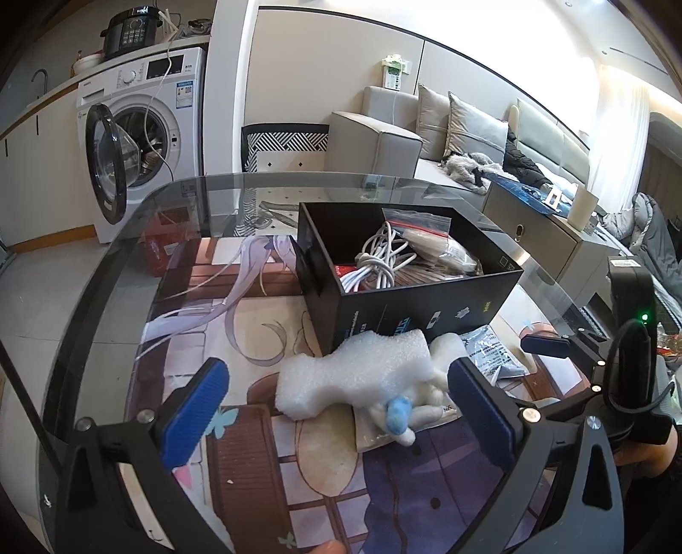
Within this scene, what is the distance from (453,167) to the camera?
1.063 m

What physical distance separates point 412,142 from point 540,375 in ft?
2.879

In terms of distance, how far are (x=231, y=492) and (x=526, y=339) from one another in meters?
0.278

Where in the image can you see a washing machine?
[141,141]

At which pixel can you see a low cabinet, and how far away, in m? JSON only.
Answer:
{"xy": [541, 238], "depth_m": 0.627}

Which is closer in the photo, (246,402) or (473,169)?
(246,402)

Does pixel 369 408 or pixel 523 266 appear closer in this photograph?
pixel 369 408

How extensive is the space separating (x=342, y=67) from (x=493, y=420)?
1.696 metres

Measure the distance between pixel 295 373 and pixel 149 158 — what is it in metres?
1.137

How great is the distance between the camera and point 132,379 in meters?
0.142

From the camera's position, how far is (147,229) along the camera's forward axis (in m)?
0.296

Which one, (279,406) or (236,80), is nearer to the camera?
(279,406)

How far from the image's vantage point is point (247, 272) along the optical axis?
0.252 metres

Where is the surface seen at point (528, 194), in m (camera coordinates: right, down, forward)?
(0.635, -0.299, 0.674)

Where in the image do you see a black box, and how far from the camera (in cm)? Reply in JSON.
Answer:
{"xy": [426, 307], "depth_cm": 17.3}

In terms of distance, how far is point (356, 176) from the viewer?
55.4cm

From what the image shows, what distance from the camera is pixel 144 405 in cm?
13.1

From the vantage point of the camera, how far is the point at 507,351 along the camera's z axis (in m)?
0.209

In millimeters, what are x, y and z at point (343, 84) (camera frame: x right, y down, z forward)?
(24, -1182, 1224)

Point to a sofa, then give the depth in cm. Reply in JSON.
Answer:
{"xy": [469, 141], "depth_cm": 114.0}

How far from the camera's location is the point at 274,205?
1.290ft
